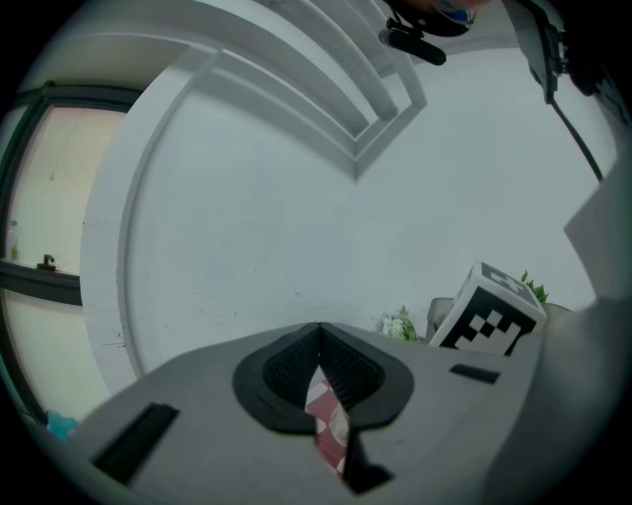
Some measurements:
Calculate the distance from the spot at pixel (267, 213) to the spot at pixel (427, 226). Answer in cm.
64.1 cm.
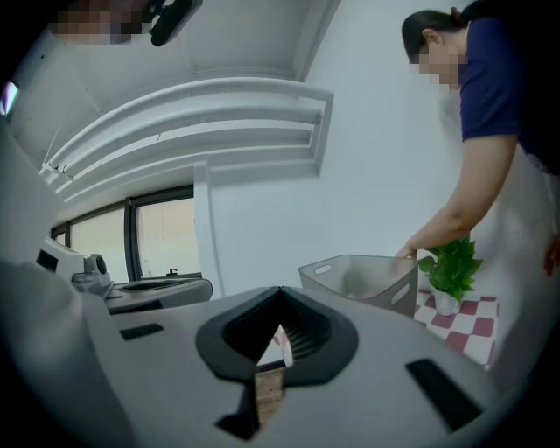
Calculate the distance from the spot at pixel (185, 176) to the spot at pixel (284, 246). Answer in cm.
90.1 cm.
